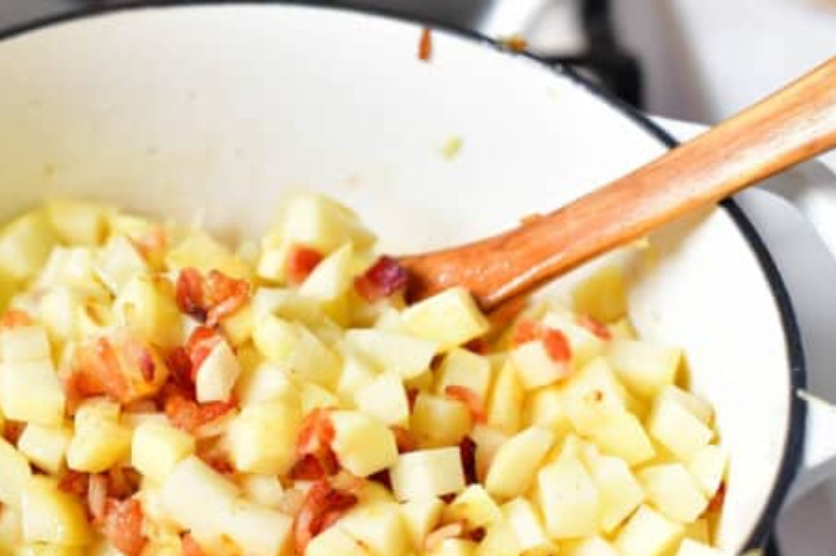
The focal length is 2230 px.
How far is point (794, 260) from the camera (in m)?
0.564
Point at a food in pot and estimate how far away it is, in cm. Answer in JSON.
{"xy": [243, 492], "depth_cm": 50.2}
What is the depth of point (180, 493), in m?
0.491
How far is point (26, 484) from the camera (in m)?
0.510
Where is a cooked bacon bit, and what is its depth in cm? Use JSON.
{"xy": [115, 369], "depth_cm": 51.3}
